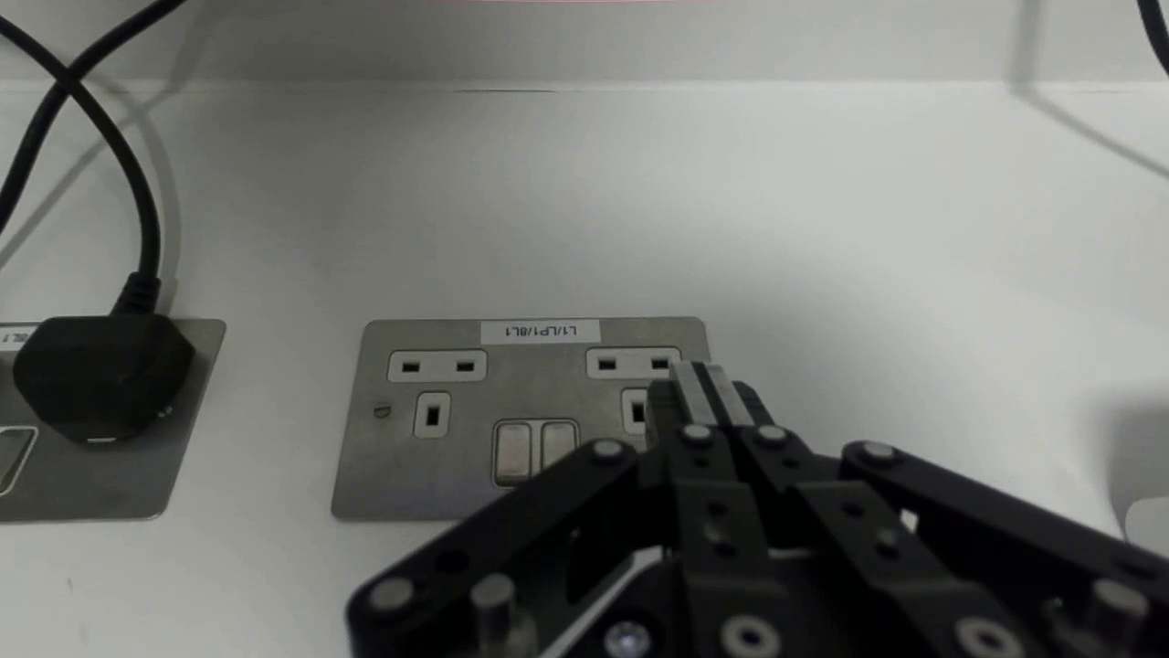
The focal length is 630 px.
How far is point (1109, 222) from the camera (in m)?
0.312
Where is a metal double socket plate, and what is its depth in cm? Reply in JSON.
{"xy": [485, 394], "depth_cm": 25.1}
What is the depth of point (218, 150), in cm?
32.8
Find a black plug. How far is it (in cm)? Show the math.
Position in the image: (103, 364)
Edge pixels: (77, 317), (140, 432)
Span in the image = √((140 − 77)² + (432 − 317)²) = 131 px
True span ≈ 5.0 cm
Distance = focal length × true span ÷ span in the image = 630 × 5.0 ÷ 131 = 24.0 cm
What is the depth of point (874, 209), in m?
0.313
